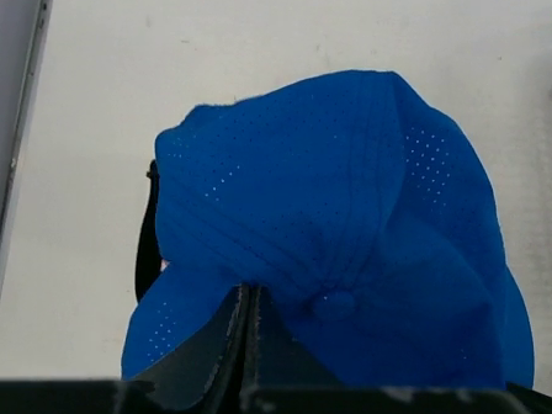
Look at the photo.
Is the gap between the camera and pixel <323, 178> smaller than 20 cm?
=> yes
I need to know if pixel <341, 17> is closer than 68 cm to the camera.
=> yes
Please estimate how far pixel <147, 139> lies from pixel <144, 346>. I need it in centimeters.
=> around 32.3 cm
What distance separates pixel <41, 122> from the camera? I need it in centimeters.
=> around 47.0 cm
How far does pixel <495, 369> lie from the point of view of this shot? I need it in centimeters.
=> around 16.3 cm
Depth of pixel <147, 139> from the viewer? I need it in centimeters.
=> around 46.1 cm
is pixel <144, 346> closer than 7 cm to the camera
=> no
